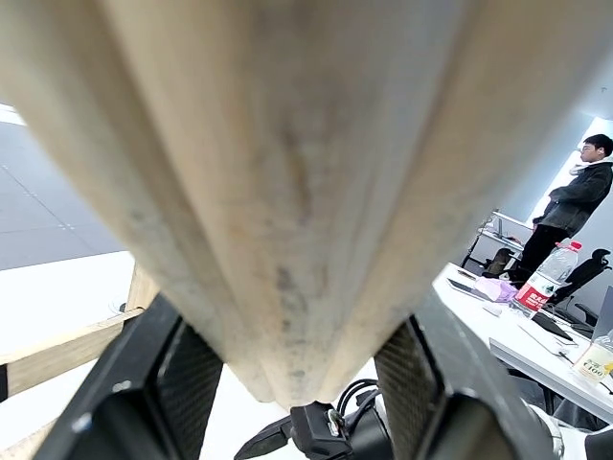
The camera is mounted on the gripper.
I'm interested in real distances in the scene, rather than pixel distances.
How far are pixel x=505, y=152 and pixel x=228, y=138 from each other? My estimate is 35 mm.
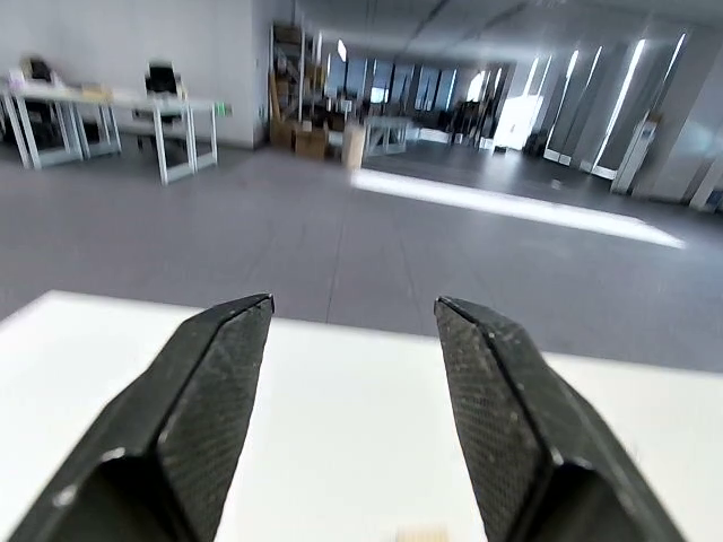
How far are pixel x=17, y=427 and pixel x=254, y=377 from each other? My estimate is 355 mm.
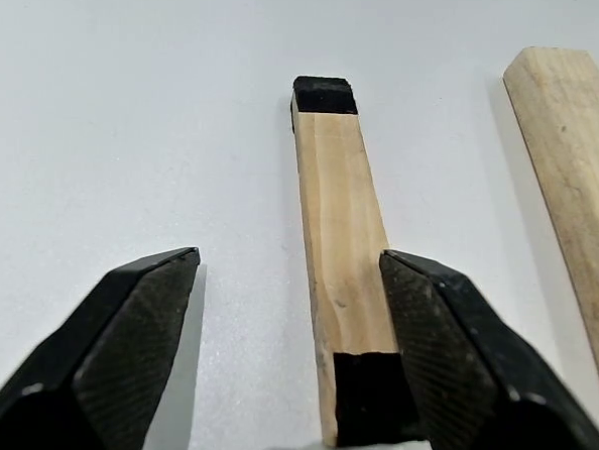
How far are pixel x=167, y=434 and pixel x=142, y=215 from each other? My estimate is 71 mm.
